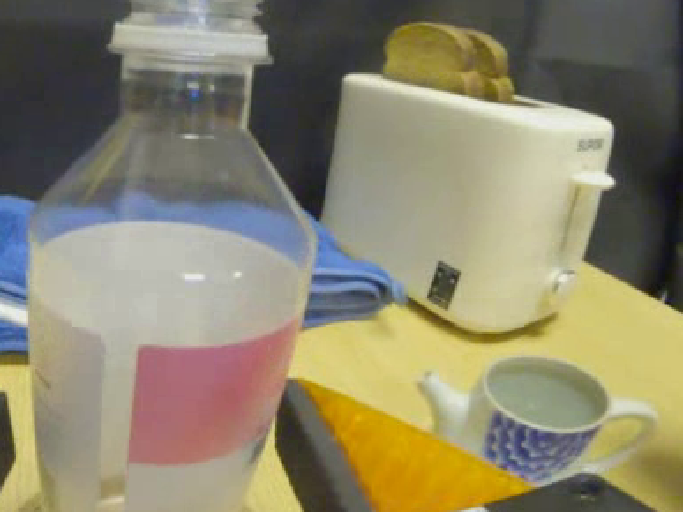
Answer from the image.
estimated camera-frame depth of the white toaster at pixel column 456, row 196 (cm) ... 39
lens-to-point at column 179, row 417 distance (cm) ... 10
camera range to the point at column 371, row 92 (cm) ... 44
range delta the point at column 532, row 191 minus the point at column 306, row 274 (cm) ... 25
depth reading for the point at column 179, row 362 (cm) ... 10
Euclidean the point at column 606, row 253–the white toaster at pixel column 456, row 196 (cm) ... 41
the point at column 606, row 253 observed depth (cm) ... 70
